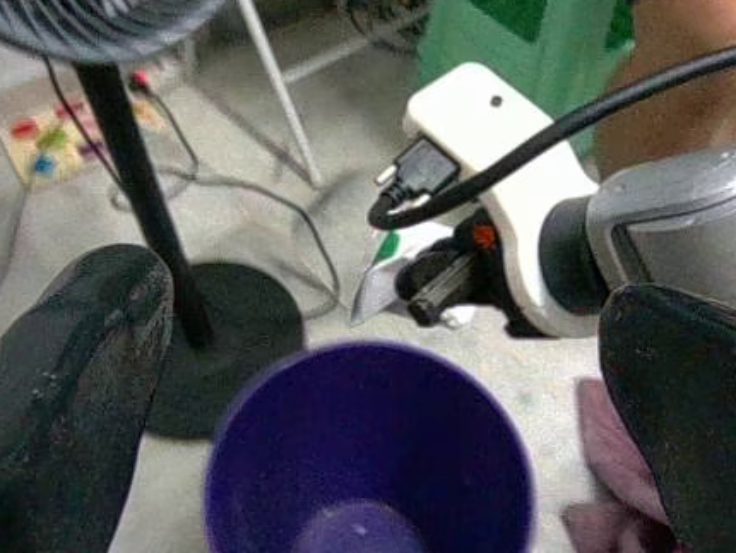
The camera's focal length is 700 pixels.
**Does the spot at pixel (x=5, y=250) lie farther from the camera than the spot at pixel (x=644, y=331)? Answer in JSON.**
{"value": true}

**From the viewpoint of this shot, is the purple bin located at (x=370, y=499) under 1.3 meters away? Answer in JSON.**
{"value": true}

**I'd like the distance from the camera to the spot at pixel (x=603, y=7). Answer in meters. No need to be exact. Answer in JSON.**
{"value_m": 0.88}

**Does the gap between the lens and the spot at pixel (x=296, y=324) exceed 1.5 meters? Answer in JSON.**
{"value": false}

